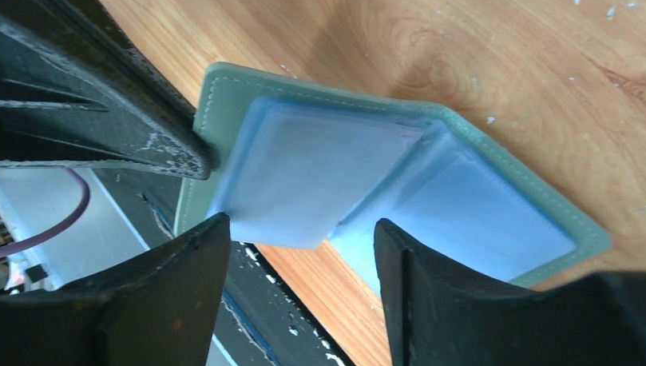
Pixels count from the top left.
> what is distance of pixel (x=81, y=53) to the camera
Options: 7 inches | 2 inches | 3 inches
3 inches
> distance from pixel (x=510, y=23) to pixel (x=563, y=276)?
Options: 8 inches | 4 inches | 2 inches
4 inches
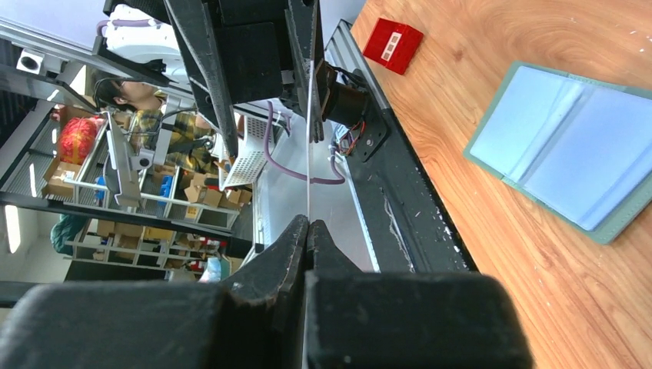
> what is distance of pixel (x=590, y=97) to the camera
Options: 35 inches | 10 inches | 5 inches | 19 inches
10 inches
> distance from pixel (x=608, y=295) to pixel (x=515, y=22)?
Options: 11 inches | 6 inches
11 inches
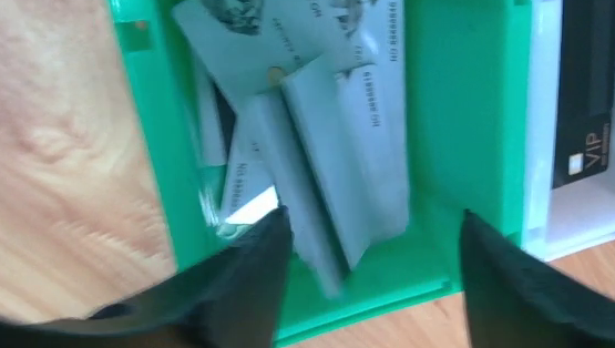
> what is distance of pixel (x=150, y=321) to the camera
Options: 3 inches | 5 inches | 8 inches | 13 inches
3 inches
> distance from pixel (x=614, y=13) to pixel (x=71, y=270)?
Options: 7 inches | 4 inches | 11 inches
11 inches
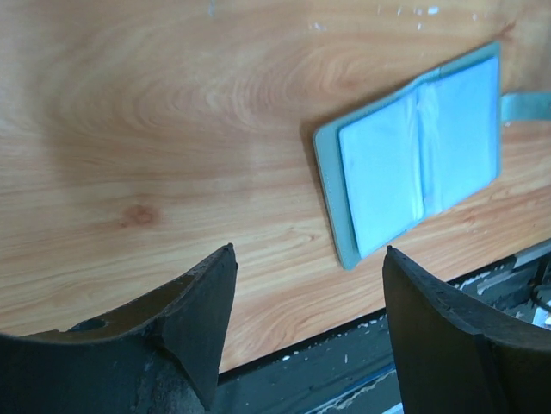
> what is distance of pixel (x=105, y=328) to the camera
Use inches. Round it.
3 inches.
> distance from pixel (x=105, y=328) to pixel (x=467, y=75)?
Options: 10 inches | 5 inches | 3 inches | 1 inch
10 inches
